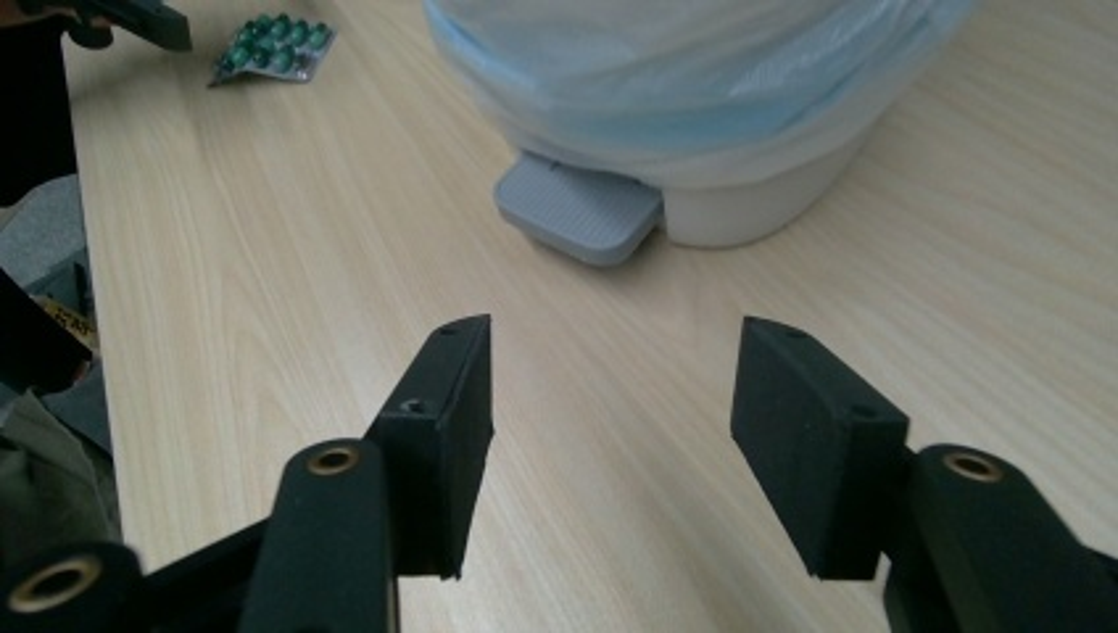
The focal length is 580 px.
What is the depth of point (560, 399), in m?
0.223
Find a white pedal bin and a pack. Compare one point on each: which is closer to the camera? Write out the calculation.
White pedal bin: at (713, 106), depth ≈ 16.4 cm
Pack: at (270, 51), depth ≈ 37.0 cm
Comparison: 16.4 < 37.0
Closer to the camera: white pedal bin
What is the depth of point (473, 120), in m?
0.316
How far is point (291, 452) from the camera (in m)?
0.232
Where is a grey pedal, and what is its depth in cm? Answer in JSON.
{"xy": [576, 207], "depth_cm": 23.1}
